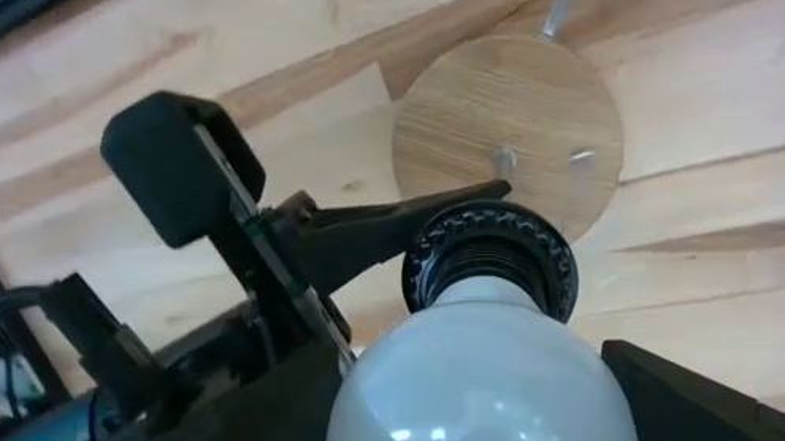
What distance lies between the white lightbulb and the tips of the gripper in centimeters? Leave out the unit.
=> 3.0
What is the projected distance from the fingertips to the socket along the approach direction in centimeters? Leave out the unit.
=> 4.1
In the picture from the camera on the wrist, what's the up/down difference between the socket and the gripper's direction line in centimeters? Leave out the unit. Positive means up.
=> 0.8
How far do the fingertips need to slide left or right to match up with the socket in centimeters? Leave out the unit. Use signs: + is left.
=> -0.3
